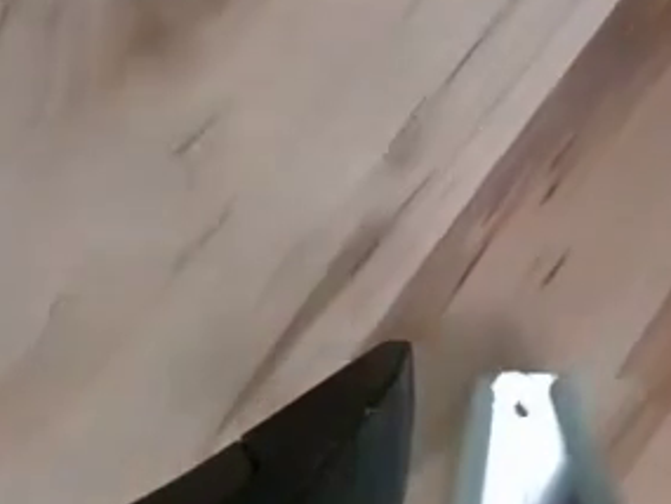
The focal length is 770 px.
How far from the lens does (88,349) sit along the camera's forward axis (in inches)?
5.57

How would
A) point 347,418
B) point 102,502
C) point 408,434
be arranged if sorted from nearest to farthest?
point 347,418 < point 408,434 < point 102,502

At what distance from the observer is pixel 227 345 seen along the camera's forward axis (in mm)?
143

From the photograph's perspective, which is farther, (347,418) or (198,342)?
(198,342)

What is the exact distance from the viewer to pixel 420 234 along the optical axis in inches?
5.75

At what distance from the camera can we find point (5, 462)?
13.9cm

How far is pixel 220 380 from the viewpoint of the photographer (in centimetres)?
14.2

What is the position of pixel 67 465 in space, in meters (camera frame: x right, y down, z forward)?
(-0.043, 0.035, 0.140)

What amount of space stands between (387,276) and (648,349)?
0.055 m

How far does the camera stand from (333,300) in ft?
0.473

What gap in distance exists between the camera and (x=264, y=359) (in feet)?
0.469

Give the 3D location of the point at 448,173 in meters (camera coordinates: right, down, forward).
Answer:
(0.022, -0.015, 0.148)

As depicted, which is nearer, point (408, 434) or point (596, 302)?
point (408, 434)

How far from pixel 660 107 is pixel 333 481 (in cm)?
11.6

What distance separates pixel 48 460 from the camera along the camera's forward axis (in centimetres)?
14.0

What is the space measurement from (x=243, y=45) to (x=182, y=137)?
0.020 meters

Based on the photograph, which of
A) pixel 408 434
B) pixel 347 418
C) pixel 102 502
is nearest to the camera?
pixel 347 418

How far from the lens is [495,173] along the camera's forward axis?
0.148m

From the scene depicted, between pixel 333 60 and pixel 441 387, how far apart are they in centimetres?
6.5

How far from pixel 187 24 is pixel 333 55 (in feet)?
0.086

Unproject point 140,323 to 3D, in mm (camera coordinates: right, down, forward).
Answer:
(-32, 12, 142)

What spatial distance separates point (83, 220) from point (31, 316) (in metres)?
0.018

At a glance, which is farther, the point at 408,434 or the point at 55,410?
the point at 55,410
